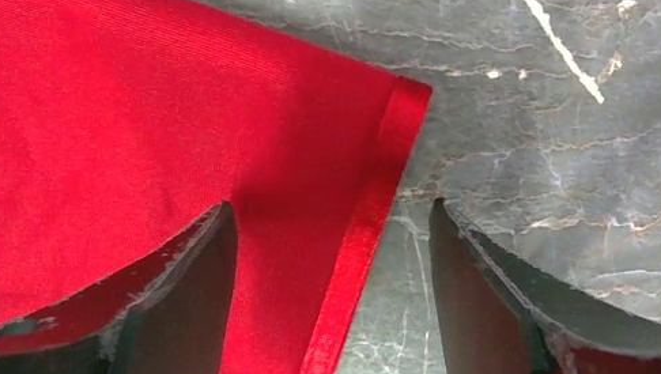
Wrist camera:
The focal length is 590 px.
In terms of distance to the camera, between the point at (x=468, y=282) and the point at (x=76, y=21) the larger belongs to the point at (x=76, y=21).
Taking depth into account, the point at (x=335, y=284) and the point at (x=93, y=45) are 4 inches apart.
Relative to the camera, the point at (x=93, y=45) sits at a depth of 6 inches.
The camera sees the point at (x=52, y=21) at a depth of 6 inches.
